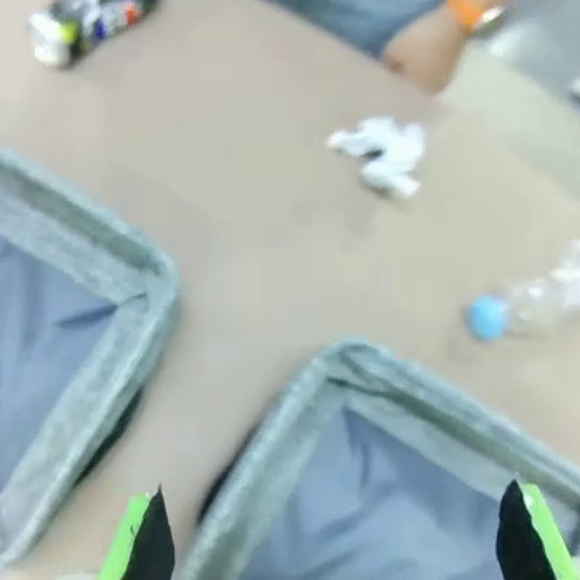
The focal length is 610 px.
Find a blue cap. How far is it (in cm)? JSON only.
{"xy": [489, 314], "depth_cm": 44.1}
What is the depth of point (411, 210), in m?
0.474
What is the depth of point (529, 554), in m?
0.112
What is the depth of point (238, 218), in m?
0.447
